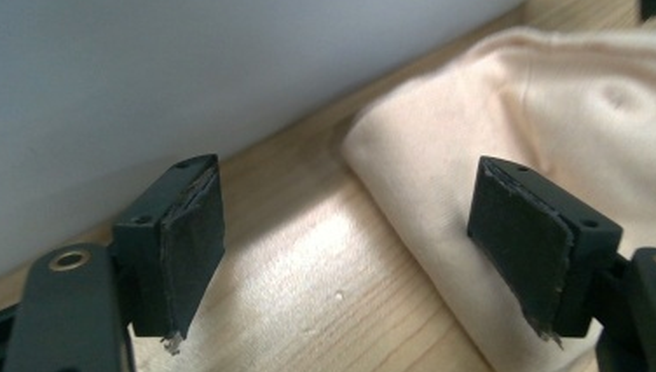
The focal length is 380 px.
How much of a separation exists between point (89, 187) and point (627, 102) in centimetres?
17.9

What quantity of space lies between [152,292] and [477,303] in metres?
0.078

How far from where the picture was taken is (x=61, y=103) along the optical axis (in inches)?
2.91

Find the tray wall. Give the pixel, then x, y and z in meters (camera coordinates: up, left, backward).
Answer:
[170, 70], at (0.026, 0.035, -0.084)

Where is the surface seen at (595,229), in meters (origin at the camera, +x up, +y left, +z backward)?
(-0.008, -0.048, -0.069)

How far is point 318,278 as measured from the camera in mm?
116

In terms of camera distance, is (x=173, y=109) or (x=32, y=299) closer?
(x=32, y=299)

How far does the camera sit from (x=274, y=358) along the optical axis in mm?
104

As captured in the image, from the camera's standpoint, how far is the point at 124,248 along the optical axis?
0.221ft

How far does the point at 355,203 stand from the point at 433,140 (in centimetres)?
3.3

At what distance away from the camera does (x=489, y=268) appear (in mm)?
99

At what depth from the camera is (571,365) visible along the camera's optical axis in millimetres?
95

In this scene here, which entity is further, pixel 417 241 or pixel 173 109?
pixel 417 241

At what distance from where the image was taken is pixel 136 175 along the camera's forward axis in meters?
0.106

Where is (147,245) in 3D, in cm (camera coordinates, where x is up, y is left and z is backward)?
(-1.1, 3.2, -6.7)

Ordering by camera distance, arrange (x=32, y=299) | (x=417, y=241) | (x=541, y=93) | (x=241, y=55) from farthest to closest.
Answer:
(x=541, y=93)
(x=417, y=241)
(x=241, y=55)
(x=32, y=299)

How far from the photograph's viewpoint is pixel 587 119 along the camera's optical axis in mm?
134

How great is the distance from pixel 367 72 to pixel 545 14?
0.380ft
